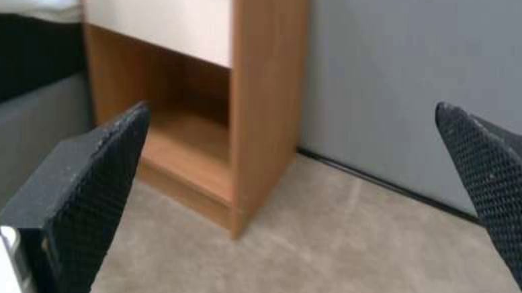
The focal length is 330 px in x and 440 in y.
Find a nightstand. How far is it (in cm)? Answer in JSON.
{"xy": [196, 51], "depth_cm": 56.9}
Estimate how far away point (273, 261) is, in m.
0.630
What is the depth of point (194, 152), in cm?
75.8
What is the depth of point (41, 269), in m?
0.072
